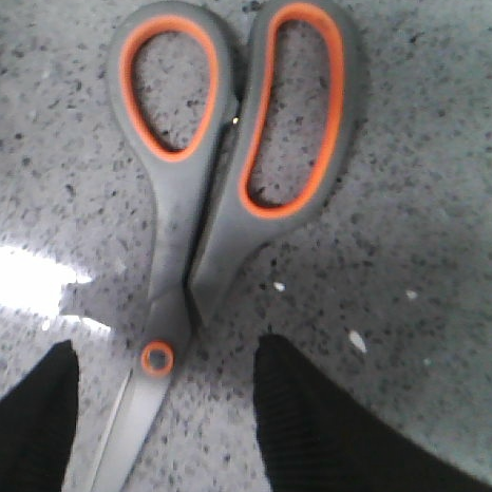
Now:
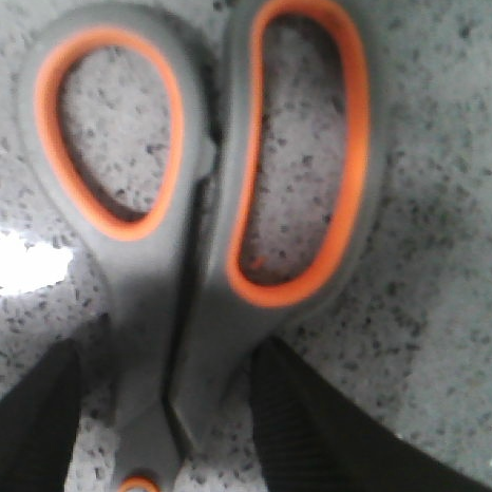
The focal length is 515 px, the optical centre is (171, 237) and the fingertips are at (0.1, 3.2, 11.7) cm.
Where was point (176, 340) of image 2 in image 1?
[197, 240]
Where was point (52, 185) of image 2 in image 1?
[121, 118]
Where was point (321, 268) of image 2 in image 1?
[303, 194]
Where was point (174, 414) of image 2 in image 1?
[190, 293]
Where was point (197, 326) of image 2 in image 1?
[213, 230]
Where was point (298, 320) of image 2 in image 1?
[284, 236]
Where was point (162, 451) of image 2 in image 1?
[178, 322]
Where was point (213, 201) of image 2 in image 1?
[232, 142]
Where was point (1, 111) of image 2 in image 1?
[89, 69]
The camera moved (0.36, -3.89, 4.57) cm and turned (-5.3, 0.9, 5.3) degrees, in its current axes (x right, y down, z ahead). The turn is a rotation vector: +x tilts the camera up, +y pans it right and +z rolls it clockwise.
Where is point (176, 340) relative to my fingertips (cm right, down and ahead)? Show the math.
Same point in image 1: (197, 240)
Lens distortion: small
With the camera's turn undone = (197, 240) rotated by (5.3, -0.9, -5.3) degrees = (187, 190)
Parallax in y = 190 - 340 = -150 px
Pixels from centre = 190 - 237 = -47 px
Depth = (focal length * move down - pixels from centre * move ahead) / parallax = (515 * (-3.89) - (-47) * 4.57) / (-150) = (-2003.35 - (-214.79)) / (-150) = -1788.56 / (-150) = 11.9 cm
Right of the camera = (x - centre x) * depth / focal length = (176 - 171) * 11.9 / 515 = 0.1 cm
Down from the camera = (y - centre y) * depth / focal length = (340 - 237) * 11.9 / 515 = 2.4 cm
From the fingertips = (right, down, depth) - fingertips = (0.1, 2.4, 11.9) - (0.1, 3.2, 11.7) = (0.0, -0.8, 0.2) cm
If I closed now, would that point be between the fingertips? yes
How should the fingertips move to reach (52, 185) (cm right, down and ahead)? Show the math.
Same point in image 1: (121, 118)
Lens distortion: small
With the camera's turn undone = (121, 118) rotated by (5.3, -0.9, -5.3) degrees = (98, 72)
Parallax in y = 72 - 185 = -113 px
Pixels from centre = 72 - 237 = -165 px
Depth = (focal length * move down - pixels from centre * move ahead) / parallax = (515 * (-3.89) - (-165) * 4.57) / (-113) = (-2003.35 - (-754.05)) / (-113) = -1249.3 / (-113) = 11.1 cm
Right of the camera = (x - centre x) * depth / focal length = (52 - 171) * 11.1 / 515 = -2.6 cm
Down from the camera = (y - centre y) * depth / focal length = (185 - 237) * 11.1 / 515 = -1.1 cm
From the fingertips = (right, down, depth) - fingertips = (-2.6, -1.1, 11.1) - (0.1, 3.2, 11.7) = (-2.7, -4.3, -0.6) cm
If I closed now, would that point be between the fingertips? no
